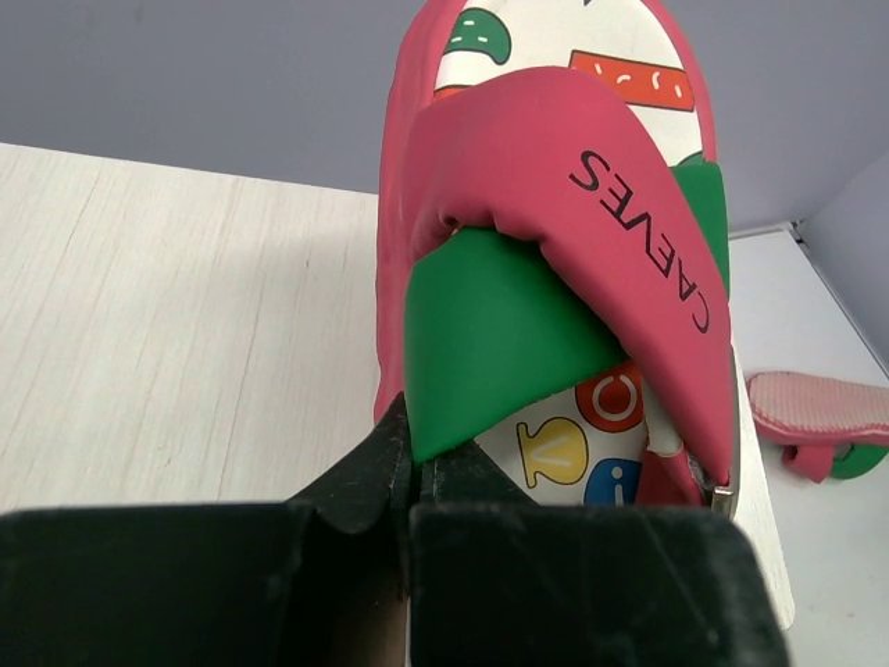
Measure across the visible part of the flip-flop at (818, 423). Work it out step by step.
Physical span ≈ 12.6 cm
Endpoints: (818, 377), (818, 481)
Span in pixels = 481 - 377 = 104 px
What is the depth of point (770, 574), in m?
0.227
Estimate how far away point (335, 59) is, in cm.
36.4
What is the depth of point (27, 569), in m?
0.031
